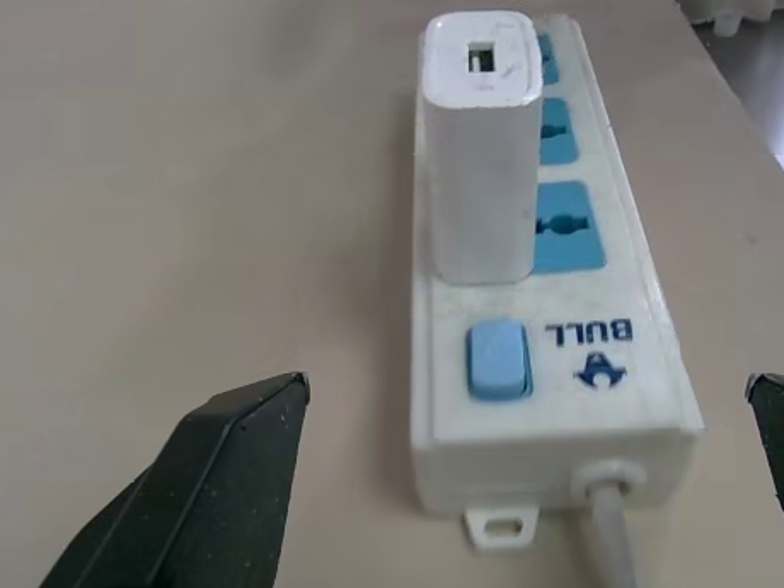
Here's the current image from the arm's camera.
**What's the grasp width for the pale blue switch in centimeters? Answer in a sentence.**
Edge to edge, the pale blue switch spans 1.2 cm.

**How long would a straight line from the power strip seen at (554, 392) to the pale blue switch seen at (498, 355) be in centimeters? Answer in a sentence.**
The pale blue switch seen at (498, 355) lies at a distance from the power strip seen at (554, 392) of about 1.3 cm.

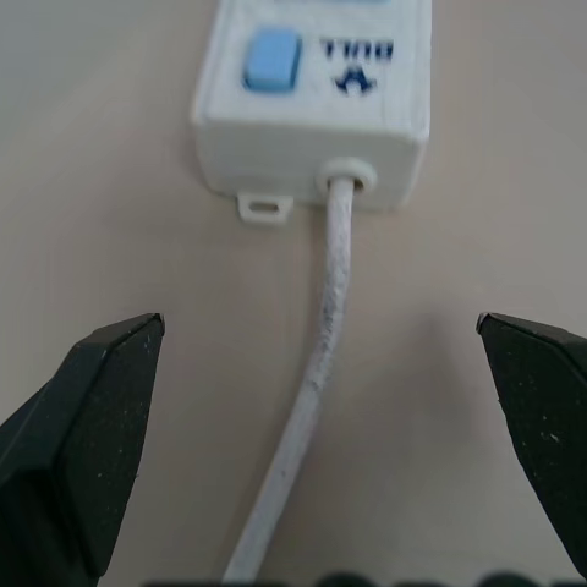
**How long would a straight line from the power strip seen at (313, 97) to the pale blue switch seen at (275, 48) be in centimeters? Answer in a sentence.**
The pale blue switch seen at (275, 48) lies at a distance from the power strip seen at (313, 97) of about 1.8 cm.

